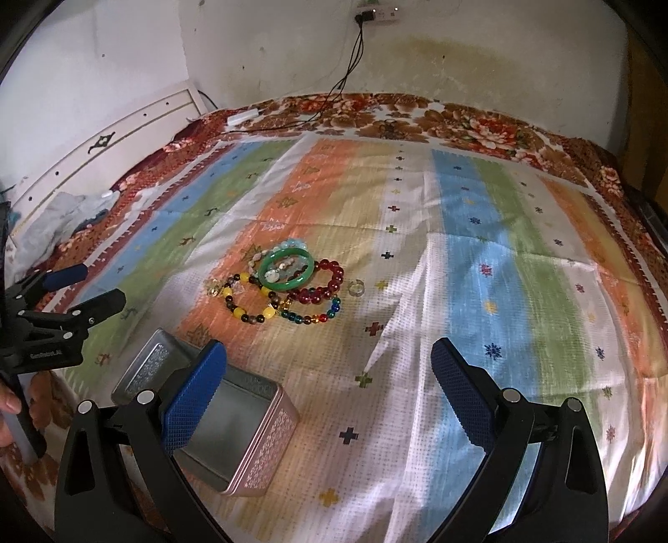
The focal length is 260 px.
Estimate the true distance between the striped cloth near (x=480, y=259) and the open metal tin near (x=226, y=422).
That's roughly 36.3 centimetres.
Let me check the distance from pixel (x=351, y=465) to pixel (x=322, y=277).
21.8 centimetres or so.
which is nearer, pixel (x=351, y=465) or the open metal tin near (x=226, y=422)
The closer one is pixel (x=351, y=465).
What is the depth value of pixel (x=342, y=393)?
21.4 centimetres or so.
what is distance of the striped cloth near (x=480, y=259) to the camera
Approximately 31.4 centimetres.
Compute the norm of the vector from pixel (x=345, y=375) to pixel (x=310, y=85).
110.2 centimetres or so.
How long would a straight line from pixel (x=380, y=428) to pixel (x=145, y=205) be?
roughly 70.2 centimetres
